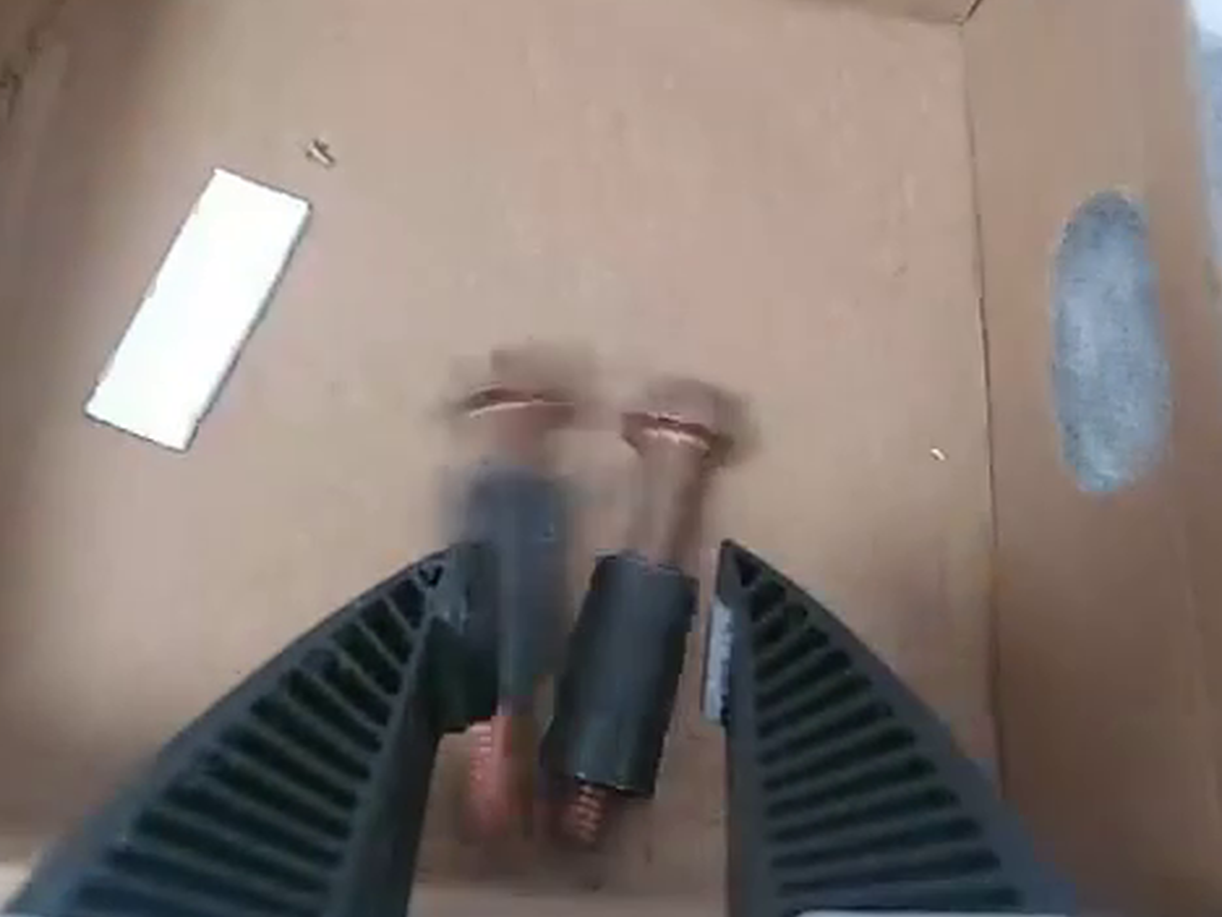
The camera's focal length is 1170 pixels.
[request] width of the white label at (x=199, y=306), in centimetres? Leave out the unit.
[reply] 2.1
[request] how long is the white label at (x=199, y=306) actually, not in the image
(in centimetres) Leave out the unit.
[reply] 5.2
